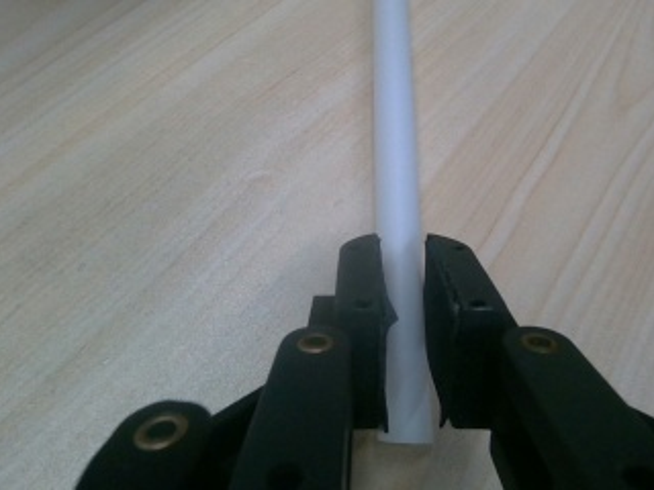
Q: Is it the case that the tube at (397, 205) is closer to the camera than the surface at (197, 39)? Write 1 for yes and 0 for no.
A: 1
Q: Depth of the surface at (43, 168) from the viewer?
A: It's roughly 12.5 cm from the lens.
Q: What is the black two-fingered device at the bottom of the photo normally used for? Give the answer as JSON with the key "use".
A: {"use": "gripping and picking up objects"}
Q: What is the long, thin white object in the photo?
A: It looks like a plain white tube or rod.
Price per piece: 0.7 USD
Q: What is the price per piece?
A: 0.7 USD
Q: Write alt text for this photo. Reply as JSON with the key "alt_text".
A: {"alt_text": "A black gripper with its two fingers on either side of a long white rod lying on a light wood-grain surface."}
